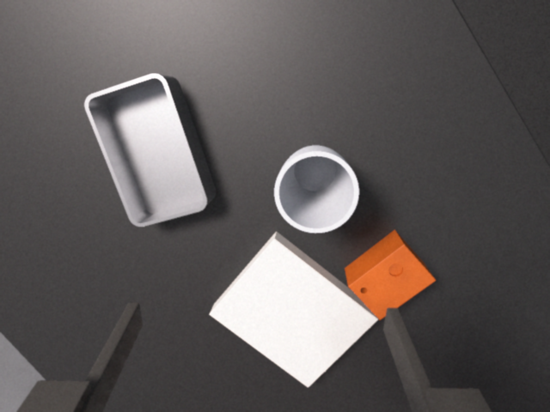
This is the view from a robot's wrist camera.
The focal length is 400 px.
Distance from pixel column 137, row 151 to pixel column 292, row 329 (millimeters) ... 229
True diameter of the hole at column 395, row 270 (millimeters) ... 12
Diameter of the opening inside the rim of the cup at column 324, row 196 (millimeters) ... 53
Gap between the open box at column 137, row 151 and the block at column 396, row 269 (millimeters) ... 147
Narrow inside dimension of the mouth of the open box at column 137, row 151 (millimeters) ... 70
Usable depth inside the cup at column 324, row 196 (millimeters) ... 88
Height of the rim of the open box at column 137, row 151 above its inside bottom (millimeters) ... 32
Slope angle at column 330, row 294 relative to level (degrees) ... 0
